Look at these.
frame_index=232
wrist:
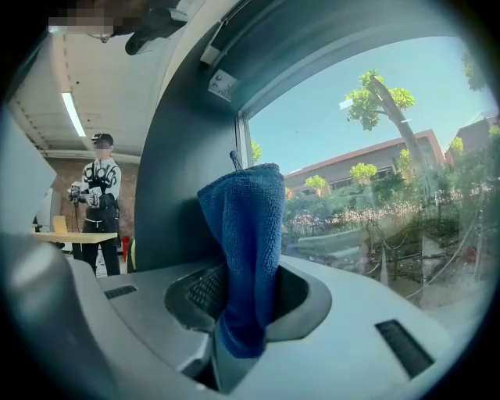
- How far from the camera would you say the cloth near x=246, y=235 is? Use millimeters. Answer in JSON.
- {"answer_mm": 77}
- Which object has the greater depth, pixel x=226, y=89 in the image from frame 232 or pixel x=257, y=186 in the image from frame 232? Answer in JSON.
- {"answer": "pixel x=226, y=89 in the image from frame 232"}
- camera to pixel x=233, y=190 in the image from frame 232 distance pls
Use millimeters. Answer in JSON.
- {"answer_mm": 81}
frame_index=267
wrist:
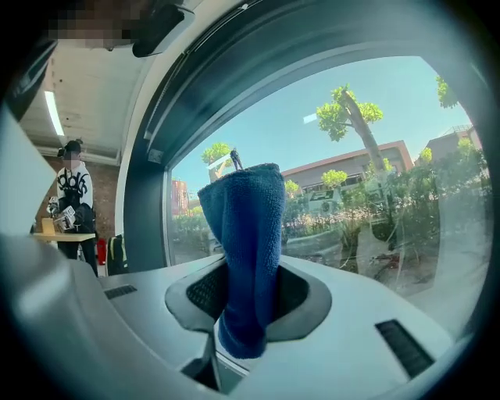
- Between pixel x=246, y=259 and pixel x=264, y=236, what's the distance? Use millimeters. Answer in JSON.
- {"answer_mm": 20}
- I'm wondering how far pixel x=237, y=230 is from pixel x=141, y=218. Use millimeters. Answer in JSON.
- {"answer_mm": 367}
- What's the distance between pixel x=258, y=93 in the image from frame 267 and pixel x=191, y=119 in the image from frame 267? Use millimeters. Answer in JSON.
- {"answer_mm": 152}
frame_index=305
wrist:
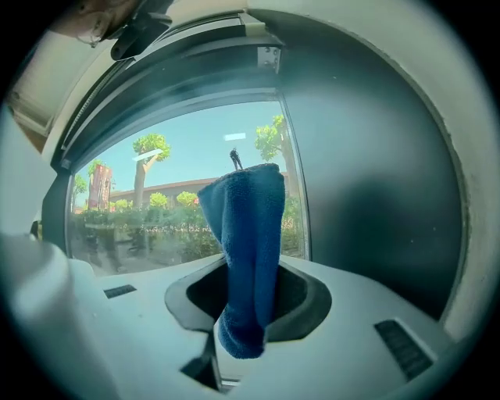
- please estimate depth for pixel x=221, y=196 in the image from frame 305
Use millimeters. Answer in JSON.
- {"answer_mm": 88}
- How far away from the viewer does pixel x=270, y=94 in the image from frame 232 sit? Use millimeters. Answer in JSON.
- {"answer_mm": 150}
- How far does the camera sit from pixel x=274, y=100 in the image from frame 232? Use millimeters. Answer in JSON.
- {"answer_mm": 157}
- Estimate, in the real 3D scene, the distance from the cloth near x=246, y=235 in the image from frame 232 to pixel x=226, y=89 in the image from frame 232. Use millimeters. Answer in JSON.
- {"answer_mm": 225}
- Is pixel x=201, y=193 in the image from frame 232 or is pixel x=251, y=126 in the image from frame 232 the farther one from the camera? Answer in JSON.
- {"answer": "pixel x=251, y=126 in the image from frame 232"}
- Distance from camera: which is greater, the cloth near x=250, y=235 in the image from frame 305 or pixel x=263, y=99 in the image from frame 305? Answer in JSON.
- {"answer": "pixel x=263, y=99 in the image from frame 305"}
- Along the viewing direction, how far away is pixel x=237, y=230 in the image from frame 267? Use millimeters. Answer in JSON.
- {"answer_mm": 78}
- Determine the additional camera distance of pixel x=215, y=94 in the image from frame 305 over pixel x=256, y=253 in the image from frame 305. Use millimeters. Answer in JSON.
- {"answer_mm": 100}
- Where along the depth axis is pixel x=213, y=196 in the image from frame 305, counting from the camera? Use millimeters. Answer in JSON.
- {"answer_mm": 95}
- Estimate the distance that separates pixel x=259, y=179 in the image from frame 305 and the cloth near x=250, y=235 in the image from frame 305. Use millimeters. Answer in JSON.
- {"answer_mm": 39}
